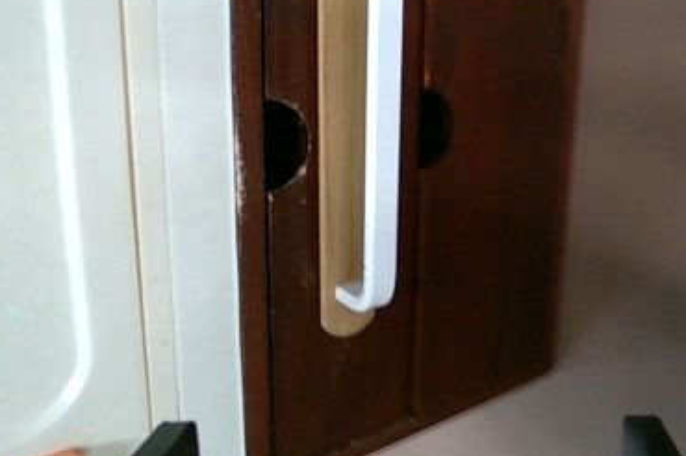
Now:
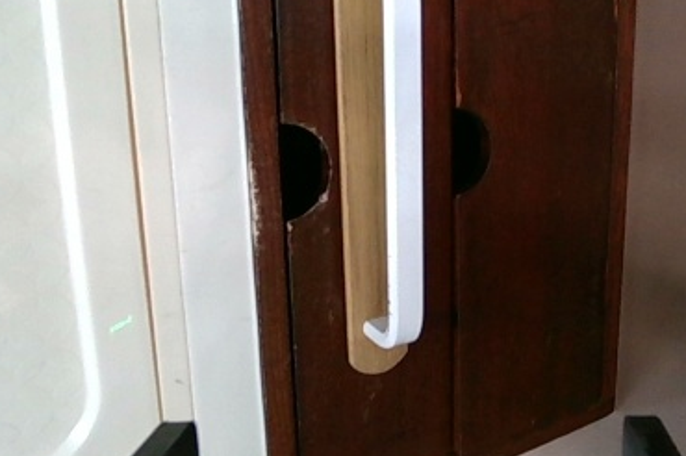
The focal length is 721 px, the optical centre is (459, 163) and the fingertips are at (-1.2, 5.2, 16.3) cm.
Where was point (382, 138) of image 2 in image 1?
[362, 115]
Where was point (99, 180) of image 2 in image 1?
[94, 150]
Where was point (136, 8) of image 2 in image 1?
out of view
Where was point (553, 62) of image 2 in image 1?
[511, 47]
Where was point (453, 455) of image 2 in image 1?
[411, 411]
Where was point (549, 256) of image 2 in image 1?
[502, 228]
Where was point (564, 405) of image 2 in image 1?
[511, 365]
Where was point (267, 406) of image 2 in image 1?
[246, 367]
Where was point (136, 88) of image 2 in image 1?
[132, 62]
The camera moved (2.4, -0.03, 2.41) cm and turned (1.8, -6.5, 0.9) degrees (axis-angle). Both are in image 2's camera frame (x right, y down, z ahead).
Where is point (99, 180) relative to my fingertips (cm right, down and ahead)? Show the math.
In image 1: (94, 150)
Lens distortion: small
With the camera's turn undone = (94, 150) rotated by (-1.8, 6.5, -0.9) degrees = (192, 178)
Parallax in x = 192 - 99 = 93 px
Pixels from centre = 192 - 459 = -267 px
Depth = (focal length × move right - pixels from centre × move ahead) / parallax = (721 × 2.4 - (-267) × 2.41) / 93 = (1730.4 - (-643.47)) / 93 = 2373.87 / 93 = 25.5 cm
Right of the camera = (x - centre x) × depth / focal length = (99 - 459) × 25.5 / 721 = -12.7 cm
Down from the camera = (y - centre y) × depth / focal length = (180 - 163) × 25.5 / 721 = 0.6 cm
From the fingertips = (right, down, depth) - fingertips = (-12.7, 0.6, 25.5) - (-1.2, 5.2, 16.3) = (-11.5, -4.6, 9.2) cm
Between the fingers? no
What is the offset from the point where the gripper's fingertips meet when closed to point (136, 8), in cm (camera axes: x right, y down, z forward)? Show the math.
In image 1: out of view, so can't triangulate
Estimated depth ≈ 25.1 cm
Right of the camera = (x - centre x) × depth / focal length = (136 - 459) × 25.1 / 721 = -11.2 cm
Down from the camera = (y - centre y) × depth / focal length = (8 - 163) × 25.1 / 721 = -5.4 cm
From the fingertips = (right, down, depth) - fingertips = (-11.2, -5.4, 25.1) - (-1.2, 5.2, 16.3) = (-10.0, -10.6, 8.8) cm
Between the fingers? no
